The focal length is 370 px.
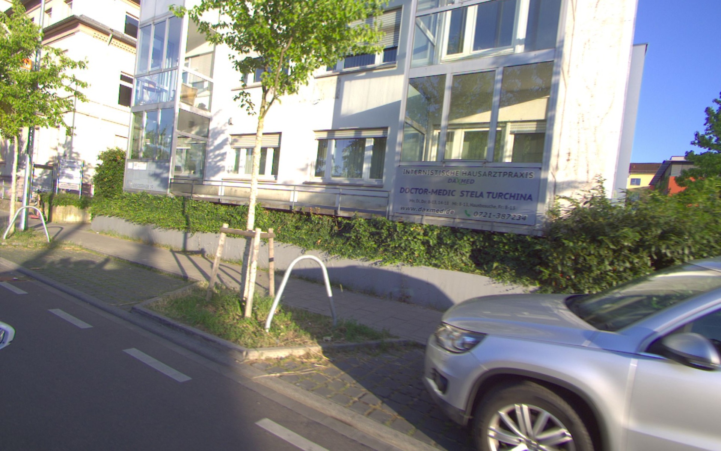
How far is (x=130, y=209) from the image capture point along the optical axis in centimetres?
1264

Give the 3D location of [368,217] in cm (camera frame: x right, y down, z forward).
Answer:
(13, -38, 829)

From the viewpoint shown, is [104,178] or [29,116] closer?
[29,116]

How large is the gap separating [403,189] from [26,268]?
755 cm

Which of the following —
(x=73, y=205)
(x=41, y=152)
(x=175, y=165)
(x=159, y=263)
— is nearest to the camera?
(x=159, y=263)

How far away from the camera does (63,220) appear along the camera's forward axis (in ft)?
51.2

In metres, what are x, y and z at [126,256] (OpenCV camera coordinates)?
(-5.81, 0.49, 9.16)

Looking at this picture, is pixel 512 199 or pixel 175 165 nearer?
pixel 512 199

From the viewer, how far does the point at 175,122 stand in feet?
40.5

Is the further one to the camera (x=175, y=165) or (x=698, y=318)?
(x=175, y=165)

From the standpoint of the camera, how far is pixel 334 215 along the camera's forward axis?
8761 mm

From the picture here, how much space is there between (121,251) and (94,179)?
10580mm

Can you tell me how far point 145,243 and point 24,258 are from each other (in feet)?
12.4

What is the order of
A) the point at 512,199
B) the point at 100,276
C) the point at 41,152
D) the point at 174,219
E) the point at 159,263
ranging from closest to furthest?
the point at 512,199
the point at 100,276
the point at 159,263
the point at 174,219
the point at 41,152

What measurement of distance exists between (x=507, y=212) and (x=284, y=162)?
7227 mm

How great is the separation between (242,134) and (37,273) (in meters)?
7.33

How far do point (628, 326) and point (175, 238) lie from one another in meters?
11.3

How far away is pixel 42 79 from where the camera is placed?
32.6 ft

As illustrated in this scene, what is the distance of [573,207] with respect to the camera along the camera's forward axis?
723 centimetres

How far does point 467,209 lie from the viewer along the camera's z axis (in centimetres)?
704

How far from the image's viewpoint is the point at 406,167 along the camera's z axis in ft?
25.3

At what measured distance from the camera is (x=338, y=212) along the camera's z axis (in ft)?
28.3

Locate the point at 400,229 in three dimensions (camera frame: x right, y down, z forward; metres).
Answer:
(0.79, -0.12, 7.52)
